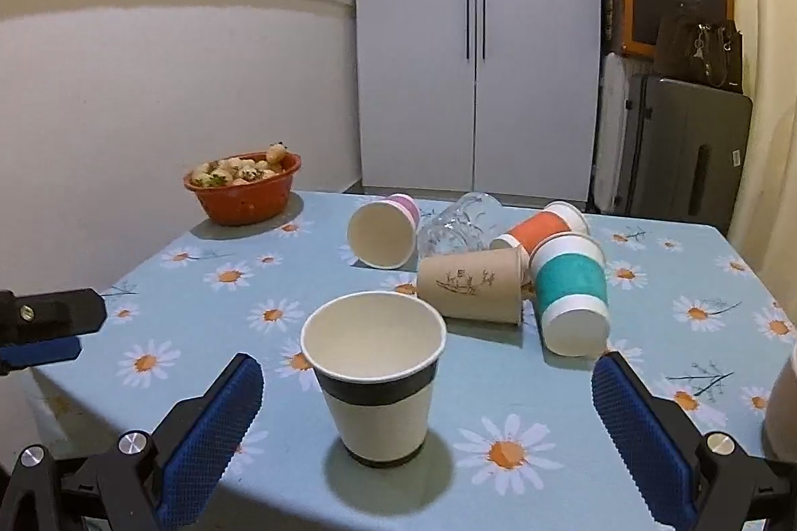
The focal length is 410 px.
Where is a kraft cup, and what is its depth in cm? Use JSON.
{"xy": [473, 284], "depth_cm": 33.1}
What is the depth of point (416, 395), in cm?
19.7
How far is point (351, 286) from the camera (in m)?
0.42
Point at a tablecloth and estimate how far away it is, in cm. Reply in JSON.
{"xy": [664, 310], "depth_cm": 36.2}
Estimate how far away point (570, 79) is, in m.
1.49
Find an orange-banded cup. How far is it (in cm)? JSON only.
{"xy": [540, 224], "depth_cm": 40.6}
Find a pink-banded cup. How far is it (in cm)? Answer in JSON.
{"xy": [381, 231], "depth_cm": 43.6}
